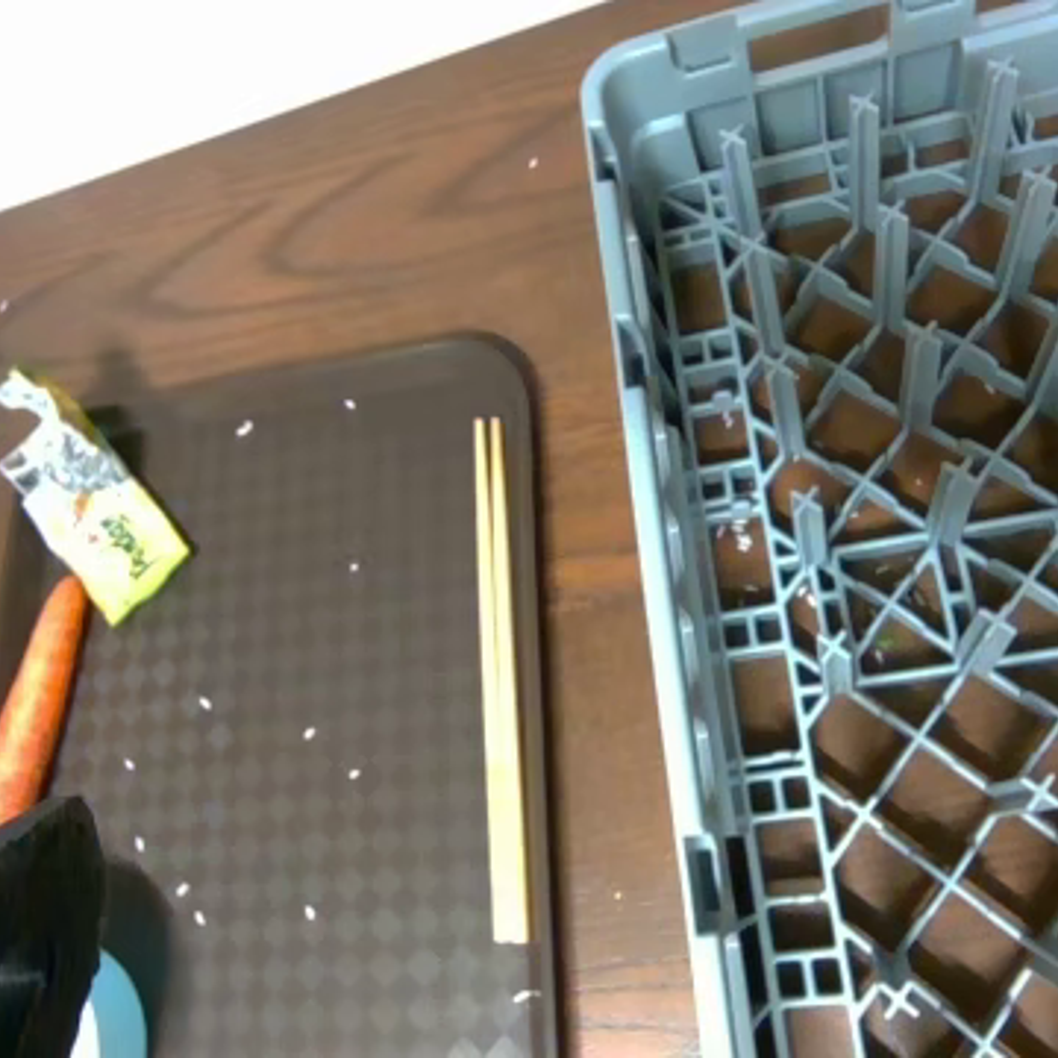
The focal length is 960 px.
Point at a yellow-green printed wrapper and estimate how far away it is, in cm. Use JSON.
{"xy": [104, 527], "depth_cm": 50.0}
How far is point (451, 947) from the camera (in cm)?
40.2
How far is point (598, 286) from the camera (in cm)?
48.8
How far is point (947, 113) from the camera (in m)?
0.442
